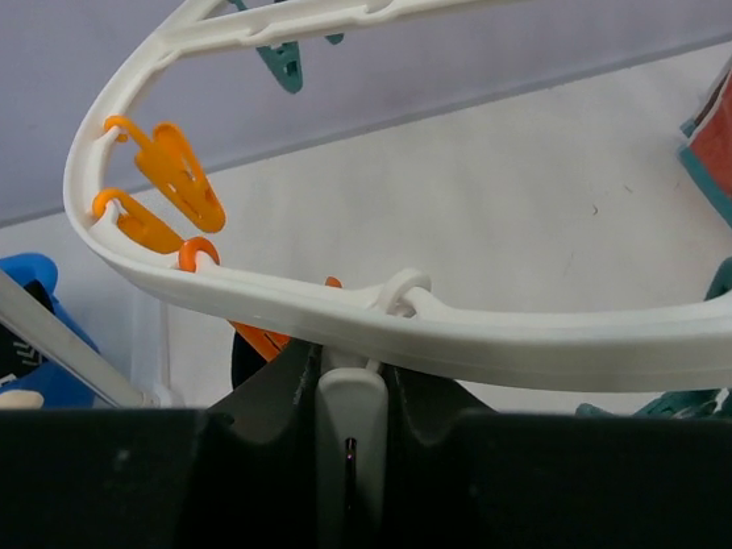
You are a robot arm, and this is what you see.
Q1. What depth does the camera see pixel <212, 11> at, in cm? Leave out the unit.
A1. 21.8

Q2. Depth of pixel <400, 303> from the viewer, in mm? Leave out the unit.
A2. 106

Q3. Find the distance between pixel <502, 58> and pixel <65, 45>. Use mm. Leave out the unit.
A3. 488

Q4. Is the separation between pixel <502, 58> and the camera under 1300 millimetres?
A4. yes

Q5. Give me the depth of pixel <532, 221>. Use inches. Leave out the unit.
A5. 20.0

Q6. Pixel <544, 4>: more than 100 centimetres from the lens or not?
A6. no

